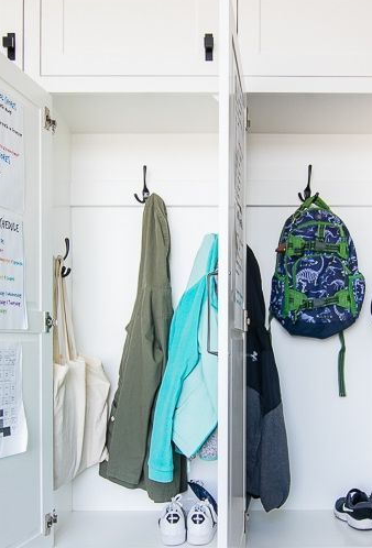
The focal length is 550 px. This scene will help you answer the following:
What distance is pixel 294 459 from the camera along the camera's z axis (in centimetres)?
196

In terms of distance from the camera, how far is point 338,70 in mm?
1657

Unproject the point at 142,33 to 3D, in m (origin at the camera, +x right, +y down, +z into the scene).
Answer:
(-0.13, -0.70, 1.67)

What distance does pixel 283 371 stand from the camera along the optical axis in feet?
6.52

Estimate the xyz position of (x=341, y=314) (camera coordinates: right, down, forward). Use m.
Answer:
(0.55, 0.14, 1.91)

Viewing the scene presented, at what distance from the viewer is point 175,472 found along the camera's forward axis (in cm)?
177

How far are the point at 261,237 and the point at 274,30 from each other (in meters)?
0.68

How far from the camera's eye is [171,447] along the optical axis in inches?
66.6

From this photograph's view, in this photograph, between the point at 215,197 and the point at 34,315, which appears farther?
the point at 215,197

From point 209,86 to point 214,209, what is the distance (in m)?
0.47

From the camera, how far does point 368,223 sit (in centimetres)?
202

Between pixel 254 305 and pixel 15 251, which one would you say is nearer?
pixel 15 251

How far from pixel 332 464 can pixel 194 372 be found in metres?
0.69

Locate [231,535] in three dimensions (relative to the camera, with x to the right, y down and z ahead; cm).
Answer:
(11, 61, 123)

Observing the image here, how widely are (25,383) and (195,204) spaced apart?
89 centimetres

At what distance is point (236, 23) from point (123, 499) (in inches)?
63.1

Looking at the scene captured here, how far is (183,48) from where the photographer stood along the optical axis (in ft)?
5.44

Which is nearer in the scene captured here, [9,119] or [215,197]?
[9,119]

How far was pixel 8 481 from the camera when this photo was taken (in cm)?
141

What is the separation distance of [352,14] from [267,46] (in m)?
0.27

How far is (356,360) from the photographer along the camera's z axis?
198 cm
